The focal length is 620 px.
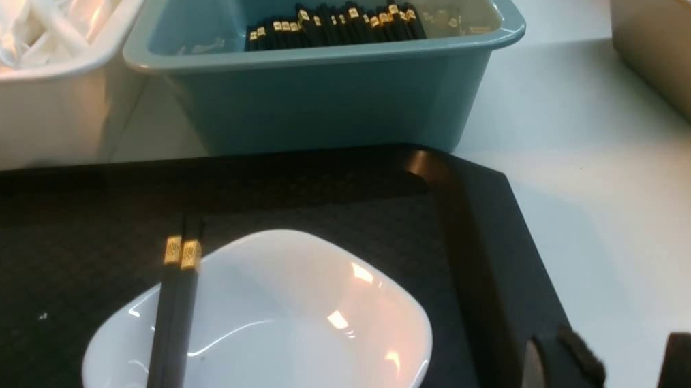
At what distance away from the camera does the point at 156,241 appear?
349 millimetres

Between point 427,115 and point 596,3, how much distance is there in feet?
1.039

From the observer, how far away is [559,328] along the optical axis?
25.5 centimetres

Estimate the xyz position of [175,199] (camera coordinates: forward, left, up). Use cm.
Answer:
(38.0, 10.3, -0.3)

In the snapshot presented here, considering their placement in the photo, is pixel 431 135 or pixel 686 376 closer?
pixel 686 376

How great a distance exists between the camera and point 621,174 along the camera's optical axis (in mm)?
383

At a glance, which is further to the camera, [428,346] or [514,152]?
[514,152]

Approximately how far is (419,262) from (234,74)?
14.6 cm

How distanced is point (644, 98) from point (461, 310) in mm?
261

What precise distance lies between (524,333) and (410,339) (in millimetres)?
49

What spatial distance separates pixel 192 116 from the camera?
1.242 ft

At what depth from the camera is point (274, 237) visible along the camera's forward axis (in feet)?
0.987

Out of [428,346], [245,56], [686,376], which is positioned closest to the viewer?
[686,376]

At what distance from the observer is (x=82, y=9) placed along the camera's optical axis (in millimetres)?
407

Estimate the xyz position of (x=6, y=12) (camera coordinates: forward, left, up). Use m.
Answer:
(0.378, 0.200, 0.107)

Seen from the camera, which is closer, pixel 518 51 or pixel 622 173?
pixel 622 173

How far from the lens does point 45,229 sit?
364mm

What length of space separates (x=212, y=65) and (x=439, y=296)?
170 millimetres

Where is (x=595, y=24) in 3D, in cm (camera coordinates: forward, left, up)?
(56.2, -22.8, 15.5)

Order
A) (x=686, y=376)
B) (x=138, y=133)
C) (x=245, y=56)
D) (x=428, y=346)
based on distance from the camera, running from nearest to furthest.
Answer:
(x=686, y=376) < (x=428, y=346) < (x=245, y=56) < (x=138, y=133)

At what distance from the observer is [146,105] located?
0.479 metres

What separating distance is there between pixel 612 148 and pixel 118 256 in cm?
31.4

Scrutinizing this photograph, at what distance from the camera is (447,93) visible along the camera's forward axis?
37.1cm
